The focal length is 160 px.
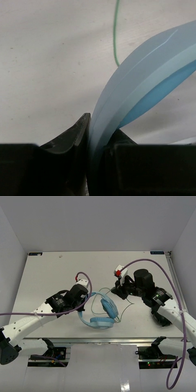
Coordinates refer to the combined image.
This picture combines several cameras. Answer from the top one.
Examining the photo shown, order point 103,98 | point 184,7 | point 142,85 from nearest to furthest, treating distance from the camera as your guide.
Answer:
1. point 142,85
2. point 103,98
3. point 184,7

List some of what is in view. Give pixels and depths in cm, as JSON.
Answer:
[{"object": "wide headband", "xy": [151, 69], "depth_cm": 7.2}]

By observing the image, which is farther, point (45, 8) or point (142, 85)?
point (45, 8)

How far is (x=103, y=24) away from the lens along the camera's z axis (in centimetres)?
28.8

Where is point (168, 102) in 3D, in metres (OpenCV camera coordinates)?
(0.138, 0.008, 0.308)

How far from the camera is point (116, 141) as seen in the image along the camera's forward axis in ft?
0.27

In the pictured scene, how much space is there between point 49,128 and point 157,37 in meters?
0.28

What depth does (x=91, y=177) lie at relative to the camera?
91 millimetres

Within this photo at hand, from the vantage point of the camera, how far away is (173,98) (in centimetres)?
30.6

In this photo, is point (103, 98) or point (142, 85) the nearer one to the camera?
point (142, 85)

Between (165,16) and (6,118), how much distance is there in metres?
0.36

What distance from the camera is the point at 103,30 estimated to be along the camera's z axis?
0.949ft

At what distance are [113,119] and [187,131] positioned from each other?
0.992 feet

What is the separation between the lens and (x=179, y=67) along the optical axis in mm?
69

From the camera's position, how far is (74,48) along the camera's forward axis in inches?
11.64

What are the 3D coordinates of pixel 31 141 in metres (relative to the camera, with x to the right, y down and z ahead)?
(-0.135, 0.088, 0.327)

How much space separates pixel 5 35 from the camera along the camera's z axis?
11.60 inches

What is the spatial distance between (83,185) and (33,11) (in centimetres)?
29.9
